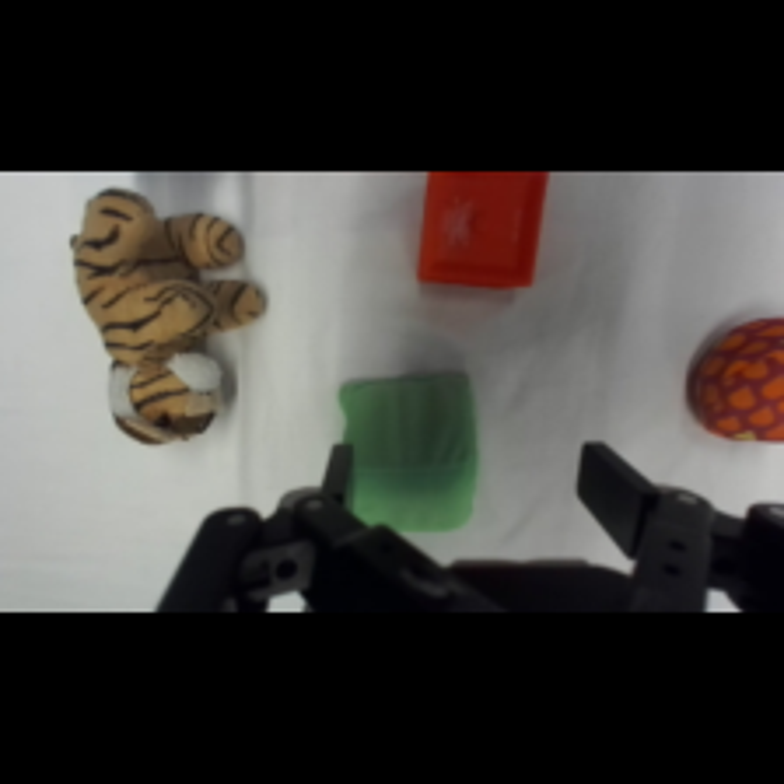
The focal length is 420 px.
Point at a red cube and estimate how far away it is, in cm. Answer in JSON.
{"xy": [477, 229], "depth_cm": 20.3}
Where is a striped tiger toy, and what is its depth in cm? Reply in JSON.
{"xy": [159, 313], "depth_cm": 21.1}
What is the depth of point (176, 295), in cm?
20.6
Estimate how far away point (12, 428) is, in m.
0.30
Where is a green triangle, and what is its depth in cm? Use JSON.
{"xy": [407, 449], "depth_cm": 23.7}
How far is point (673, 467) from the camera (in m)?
0.27
